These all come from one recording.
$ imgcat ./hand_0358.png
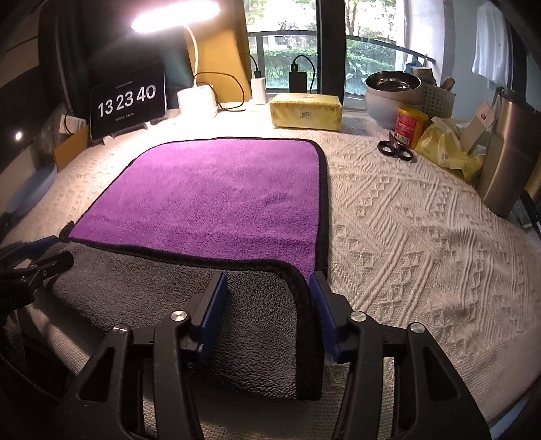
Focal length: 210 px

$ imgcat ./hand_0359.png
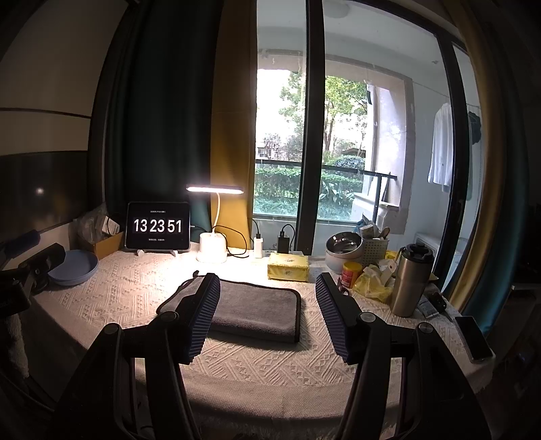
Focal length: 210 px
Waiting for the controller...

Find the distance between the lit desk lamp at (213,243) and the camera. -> 69.4 cm
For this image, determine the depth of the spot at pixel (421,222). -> 204.7 cm
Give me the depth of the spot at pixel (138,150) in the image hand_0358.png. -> 32.6 cm
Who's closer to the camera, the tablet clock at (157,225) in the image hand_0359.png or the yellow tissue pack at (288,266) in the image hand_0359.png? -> the yellow tissue pack
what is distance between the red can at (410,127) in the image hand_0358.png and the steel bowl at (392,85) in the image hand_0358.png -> 13.3 cm
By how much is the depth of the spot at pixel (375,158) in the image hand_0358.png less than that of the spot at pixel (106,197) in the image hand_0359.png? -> 41.4 cm
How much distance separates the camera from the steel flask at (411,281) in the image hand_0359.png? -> 36.8 cm
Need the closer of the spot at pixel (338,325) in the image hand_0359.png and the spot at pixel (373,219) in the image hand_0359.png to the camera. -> the spot at pixel (338,325) in the image hand_0359.png
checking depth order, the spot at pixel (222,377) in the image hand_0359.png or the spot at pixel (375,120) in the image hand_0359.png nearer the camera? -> the spot at pixel (222,377) in the image hand_0359.png
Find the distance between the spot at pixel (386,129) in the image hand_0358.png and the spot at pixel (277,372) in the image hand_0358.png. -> 42.4 cm
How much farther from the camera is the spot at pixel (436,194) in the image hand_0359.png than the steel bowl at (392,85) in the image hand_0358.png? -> 161.1 cm
